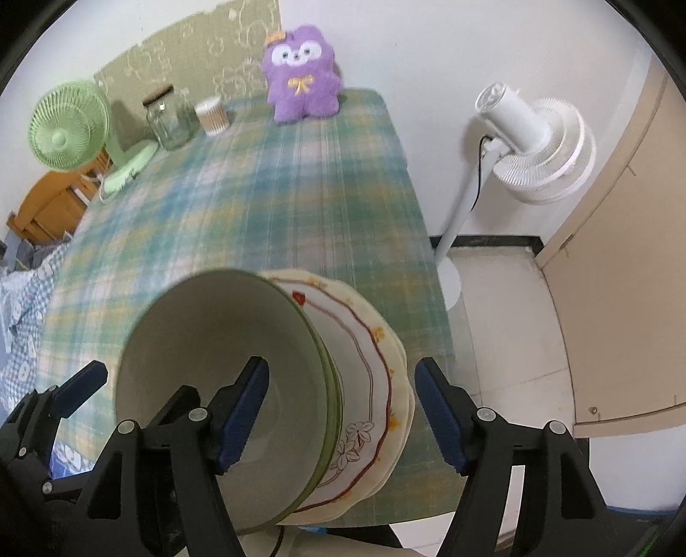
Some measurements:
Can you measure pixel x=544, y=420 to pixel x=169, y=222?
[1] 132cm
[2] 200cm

[1] 132cm

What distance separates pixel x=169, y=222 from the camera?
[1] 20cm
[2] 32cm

[2] 32cm

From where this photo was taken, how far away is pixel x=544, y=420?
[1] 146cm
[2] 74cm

[2] 74cm

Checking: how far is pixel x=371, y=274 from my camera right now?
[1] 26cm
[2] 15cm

[1] 26cm

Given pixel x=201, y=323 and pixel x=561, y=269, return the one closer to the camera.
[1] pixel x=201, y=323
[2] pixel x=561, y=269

[1] pixel x=201, y=323

